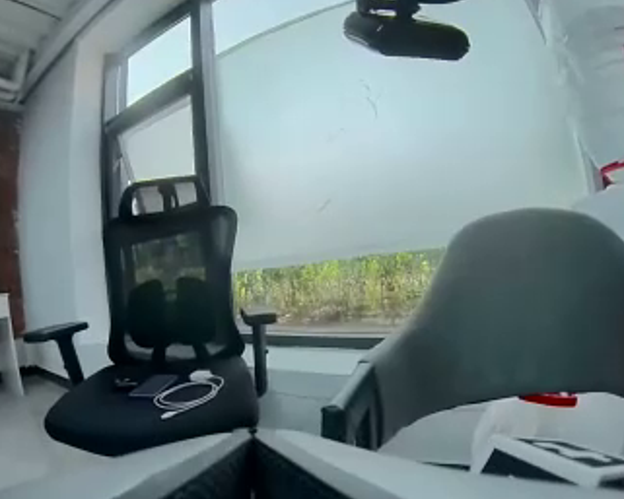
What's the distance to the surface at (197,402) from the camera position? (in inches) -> 22.0 in.
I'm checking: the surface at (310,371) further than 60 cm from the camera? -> Yes.
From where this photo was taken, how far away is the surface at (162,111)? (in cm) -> 166.1 cm.
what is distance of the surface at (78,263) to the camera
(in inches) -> 58.1 in.
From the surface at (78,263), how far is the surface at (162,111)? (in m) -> 1.129 m.
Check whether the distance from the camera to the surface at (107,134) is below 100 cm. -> No.
